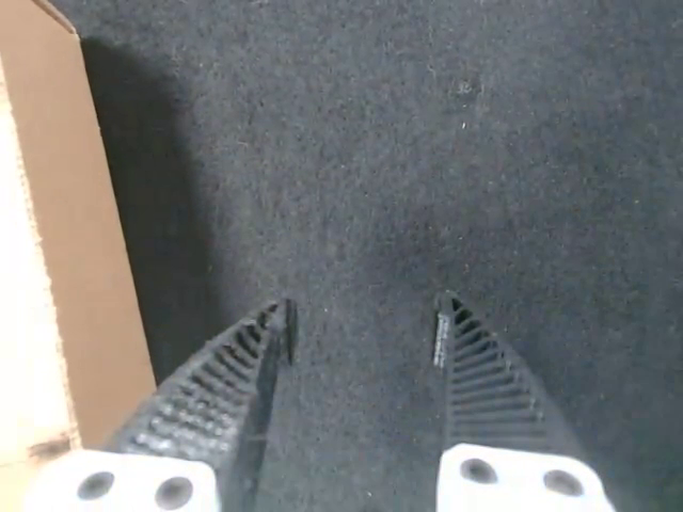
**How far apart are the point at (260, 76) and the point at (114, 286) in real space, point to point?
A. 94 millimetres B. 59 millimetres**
A

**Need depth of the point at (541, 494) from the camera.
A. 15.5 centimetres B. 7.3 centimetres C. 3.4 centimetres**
B

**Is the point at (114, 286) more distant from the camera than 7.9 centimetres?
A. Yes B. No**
A

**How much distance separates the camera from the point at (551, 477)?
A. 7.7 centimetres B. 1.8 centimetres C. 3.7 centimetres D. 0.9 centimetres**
A

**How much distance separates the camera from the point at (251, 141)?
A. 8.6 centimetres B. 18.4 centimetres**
B

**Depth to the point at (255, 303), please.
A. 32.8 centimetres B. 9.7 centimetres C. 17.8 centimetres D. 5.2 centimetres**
C

